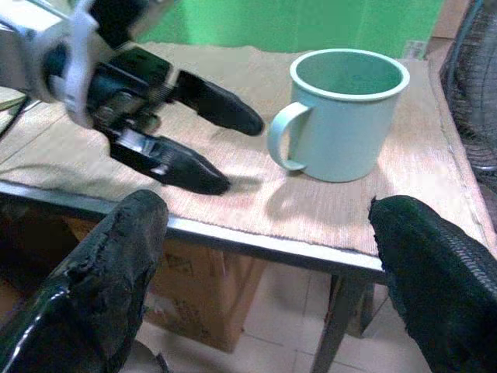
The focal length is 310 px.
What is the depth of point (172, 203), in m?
0.255
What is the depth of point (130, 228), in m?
0.077
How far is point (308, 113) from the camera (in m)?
0.226
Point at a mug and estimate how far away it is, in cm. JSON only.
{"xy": [349, 112], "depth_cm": 21.3}
